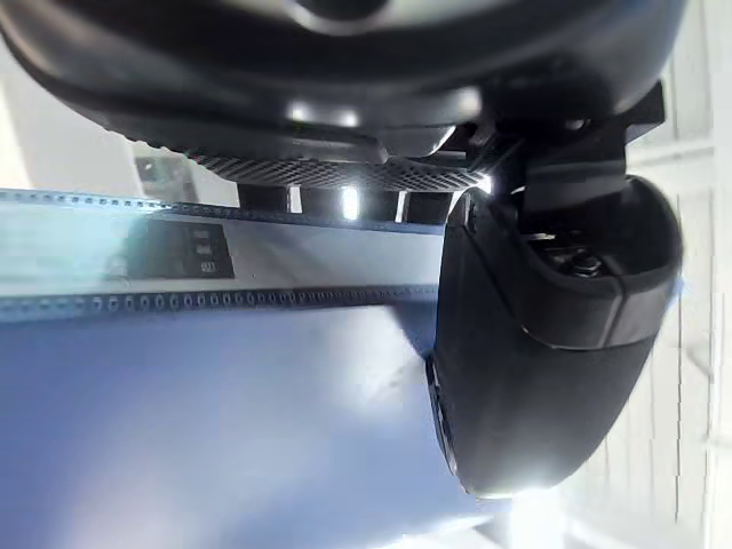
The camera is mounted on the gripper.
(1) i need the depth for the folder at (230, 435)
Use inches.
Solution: ~3.2 inches
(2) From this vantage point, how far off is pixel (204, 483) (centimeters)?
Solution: ~8.3 centimeters
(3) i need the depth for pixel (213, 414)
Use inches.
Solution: ~3.0 inches
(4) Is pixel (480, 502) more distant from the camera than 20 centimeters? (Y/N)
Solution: N
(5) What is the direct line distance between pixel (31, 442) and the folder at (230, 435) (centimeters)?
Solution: ~3.7 centimeters
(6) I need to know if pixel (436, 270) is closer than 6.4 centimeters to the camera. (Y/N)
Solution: N
